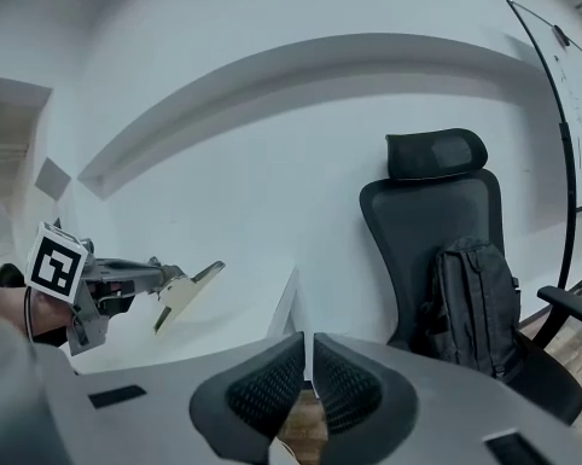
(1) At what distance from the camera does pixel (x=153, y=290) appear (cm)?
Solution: 24.8
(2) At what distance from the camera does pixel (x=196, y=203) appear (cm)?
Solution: 81.2
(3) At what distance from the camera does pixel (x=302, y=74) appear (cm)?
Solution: 63.2
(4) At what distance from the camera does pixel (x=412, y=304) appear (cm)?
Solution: 50.1
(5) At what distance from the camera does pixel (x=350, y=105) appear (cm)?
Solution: 62.8
